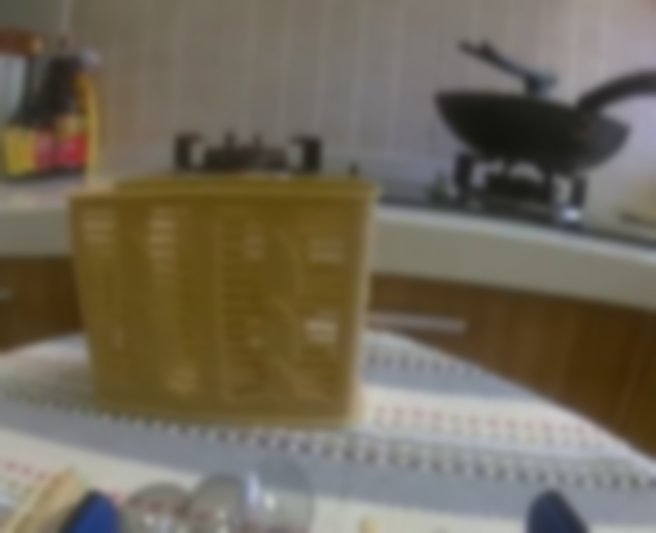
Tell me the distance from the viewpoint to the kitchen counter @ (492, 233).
43.1 cm, roughly.

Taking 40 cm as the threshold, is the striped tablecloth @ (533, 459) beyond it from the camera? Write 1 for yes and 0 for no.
0

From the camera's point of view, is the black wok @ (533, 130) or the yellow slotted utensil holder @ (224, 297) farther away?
The black wok is more distant.

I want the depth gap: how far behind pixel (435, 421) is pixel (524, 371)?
My estimate is 17.1 cm.

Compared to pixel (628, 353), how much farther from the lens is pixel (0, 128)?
Roughly 30.6 cm.

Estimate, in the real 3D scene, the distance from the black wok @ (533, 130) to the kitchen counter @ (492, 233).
The distance is about 27.7 cm.

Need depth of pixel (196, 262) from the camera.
27.3 cm, roughly.

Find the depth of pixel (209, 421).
Estimated at 30.0 cm.

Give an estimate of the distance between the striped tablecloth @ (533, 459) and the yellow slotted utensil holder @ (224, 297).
Estimated: 21.1 cm.

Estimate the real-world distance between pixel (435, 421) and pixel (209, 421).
Best guess: 14.8 cm.

